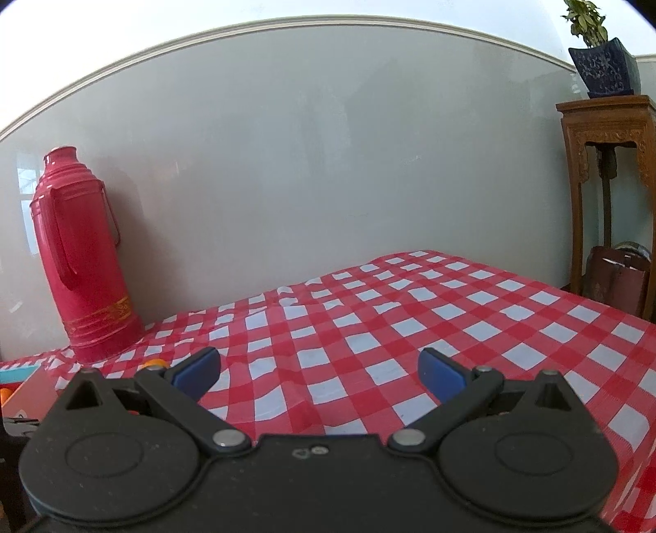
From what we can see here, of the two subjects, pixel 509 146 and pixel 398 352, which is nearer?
pixel 398 352

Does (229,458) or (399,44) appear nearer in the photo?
(229,458)

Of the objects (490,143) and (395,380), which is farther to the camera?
(490,143)

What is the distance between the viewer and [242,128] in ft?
1.668

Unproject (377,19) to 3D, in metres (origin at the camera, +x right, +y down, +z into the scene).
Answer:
(0.130, -0.594, 0.503)

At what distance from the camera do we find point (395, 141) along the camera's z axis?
57.7 centimetres

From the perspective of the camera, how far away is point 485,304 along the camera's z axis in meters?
0.330

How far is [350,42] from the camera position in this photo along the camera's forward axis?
0.509 m

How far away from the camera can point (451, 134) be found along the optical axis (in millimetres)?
600

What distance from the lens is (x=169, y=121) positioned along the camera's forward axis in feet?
1.547

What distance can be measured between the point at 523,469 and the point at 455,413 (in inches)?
0.99

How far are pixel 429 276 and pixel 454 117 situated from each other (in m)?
0.420

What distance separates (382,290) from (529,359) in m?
0.260

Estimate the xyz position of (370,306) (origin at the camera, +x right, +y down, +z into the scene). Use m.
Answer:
(0.067, 0.038, 0.404)

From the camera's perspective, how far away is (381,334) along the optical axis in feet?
1.079

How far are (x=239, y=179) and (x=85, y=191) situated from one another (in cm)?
28.1

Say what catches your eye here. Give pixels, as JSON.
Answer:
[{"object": "wooden stand", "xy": [606, 172]}, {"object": "potted plant", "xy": [606, 70]}]

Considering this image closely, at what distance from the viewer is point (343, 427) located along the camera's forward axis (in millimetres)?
206
